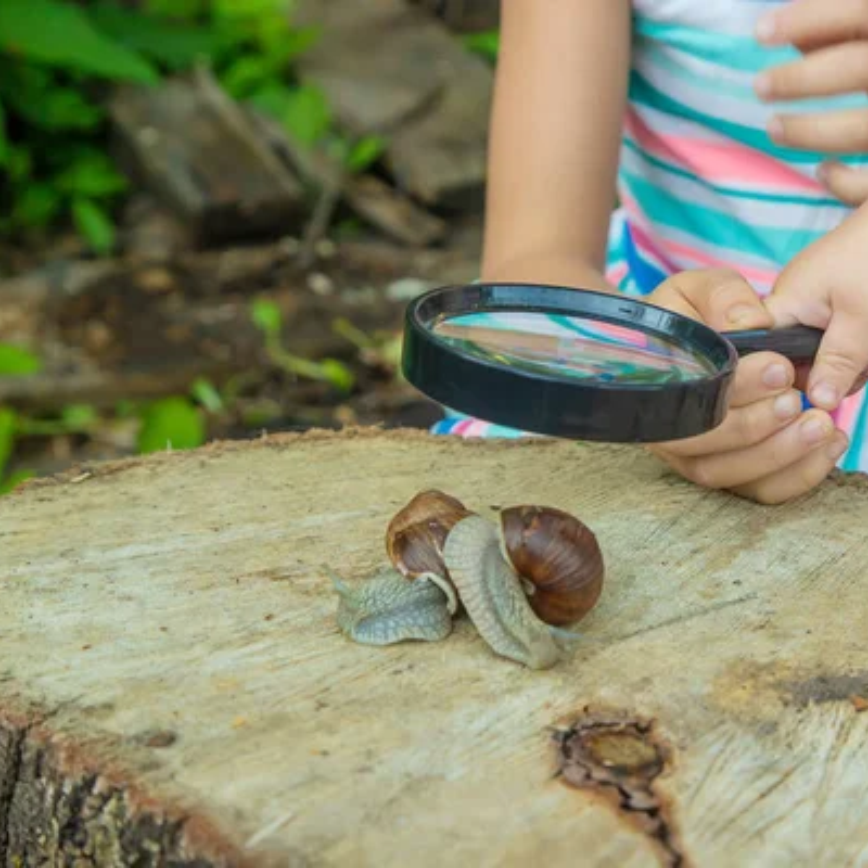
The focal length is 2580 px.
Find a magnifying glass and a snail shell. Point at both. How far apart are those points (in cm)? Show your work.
Magnifying glass: pixel (589, 359), depth ≈ 69.2 cm
Snail shell: pixel (554, 560), depth ≈ 67.3 cm
Gap across the image ≈ 5.4 cm
Depth gap = 69.2 − 67.3 = 1.9 cm
Distance = √(gap across the image² + depth gap²) = √(5.4² + 1.9²) = 5.7 cm
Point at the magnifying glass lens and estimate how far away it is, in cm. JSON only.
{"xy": [571, 348], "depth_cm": 69.8}
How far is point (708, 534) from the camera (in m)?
0.751
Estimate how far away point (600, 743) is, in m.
0.643
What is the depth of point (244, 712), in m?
0.645
